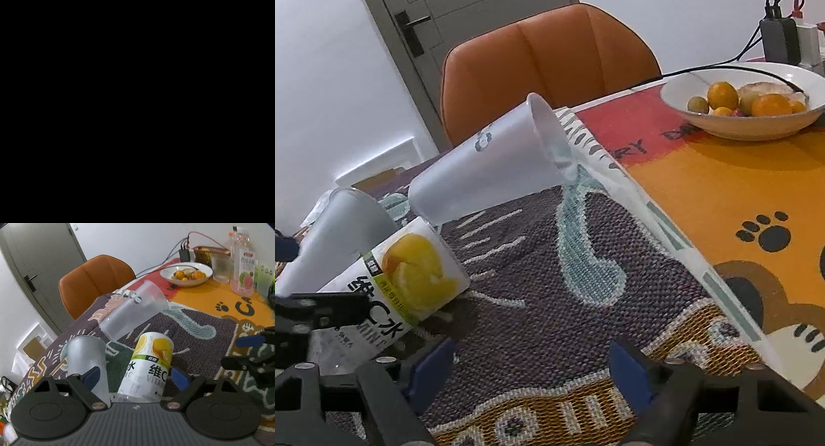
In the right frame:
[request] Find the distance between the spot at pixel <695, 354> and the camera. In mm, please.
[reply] 146
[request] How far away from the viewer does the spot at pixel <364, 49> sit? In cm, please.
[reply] 137.2
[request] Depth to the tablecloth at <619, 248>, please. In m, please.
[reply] 0.218
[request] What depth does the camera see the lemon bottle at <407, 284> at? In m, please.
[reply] 0.212
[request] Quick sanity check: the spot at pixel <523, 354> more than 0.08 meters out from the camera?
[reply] yep
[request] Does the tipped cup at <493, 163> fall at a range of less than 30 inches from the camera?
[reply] yep
